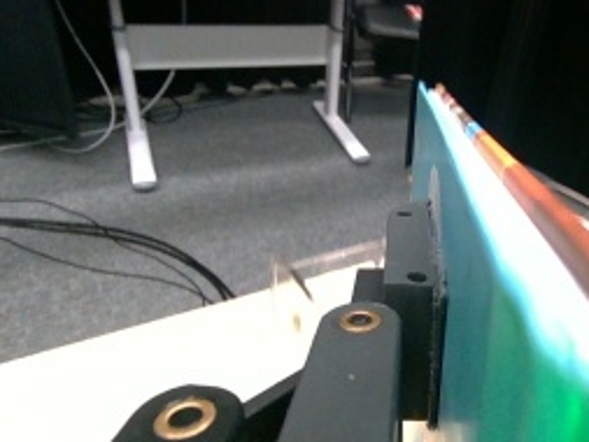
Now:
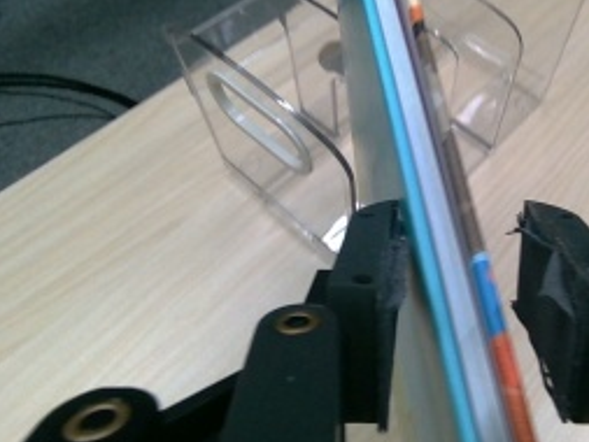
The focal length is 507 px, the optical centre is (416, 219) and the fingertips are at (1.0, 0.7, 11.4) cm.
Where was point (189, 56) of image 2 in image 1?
[282, 283]
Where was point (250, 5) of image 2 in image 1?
[352, 255]
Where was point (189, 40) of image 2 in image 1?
[287, 272]
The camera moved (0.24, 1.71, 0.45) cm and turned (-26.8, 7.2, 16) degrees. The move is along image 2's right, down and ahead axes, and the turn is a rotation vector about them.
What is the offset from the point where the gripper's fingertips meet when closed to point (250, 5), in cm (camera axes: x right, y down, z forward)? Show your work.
Match in image 1: (352, 255)
Lens distortion: small
Without the rotation = (352, 255) rotated by (26.8, -7.2, -16) degrees = (257, 36)
Shift in y = 36 - 5 = 31 px
Pixels from centre = 36 - 219 = -183 px
Depth = (focal length · move down - pixels from centre · move ahead) / shift = (507 · 1.71 - (-183) · 0.45) / 31 = (866.97 - (-82.35)) / 31 = 949.32 / 31 = 30.6 cm
Right of the camera = (x - centre x) · depth / focal length = (250 - 416) · 30.6 / 507 = -10.0 cm
Down from the camera = (y - centre y) · depth / focal length = (5 - 219) · 30.6 / 507 = -12.9 cm
From the fingertips = (right, down, depth) - fingertips = (-10.0, -12.9, 30.6) - (1.0, 0.7, 11.4) = (-11.0, -13.6, 19.2) cm
Would the fingertips close on that exact spot? no
